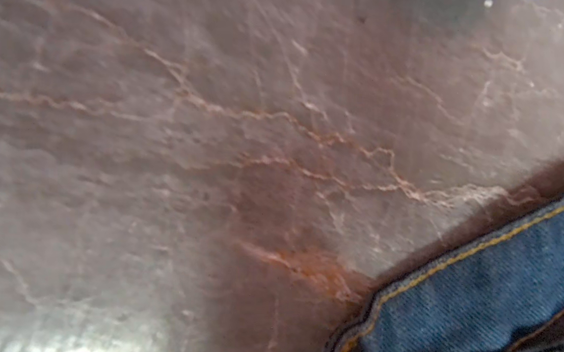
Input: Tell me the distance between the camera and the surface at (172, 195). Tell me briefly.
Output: Looks like 0.091m.
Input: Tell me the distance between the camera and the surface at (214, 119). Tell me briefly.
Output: Looks like 0.090m.
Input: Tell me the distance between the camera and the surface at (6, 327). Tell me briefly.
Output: Looks like 0.091m.
